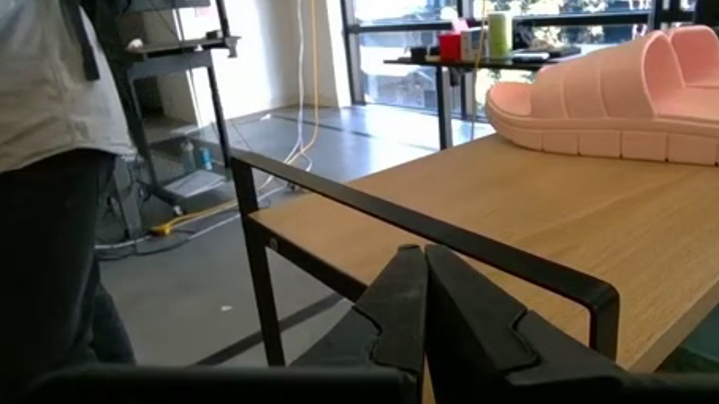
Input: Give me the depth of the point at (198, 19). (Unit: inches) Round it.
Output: Depth: 120 inches.
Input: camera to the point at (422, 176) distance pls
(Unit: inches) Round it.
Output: Somewhere near 12 inches.
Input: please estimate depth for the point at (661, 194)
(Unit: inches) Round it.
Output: Roughly 9 inches.
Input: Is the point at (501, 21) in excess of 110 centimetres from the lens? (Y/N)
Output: Y
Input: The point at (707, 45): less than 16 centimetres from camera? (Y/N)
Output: N
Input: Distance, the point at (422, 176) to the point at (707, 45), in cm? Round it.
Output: It's about 25 centimetres.
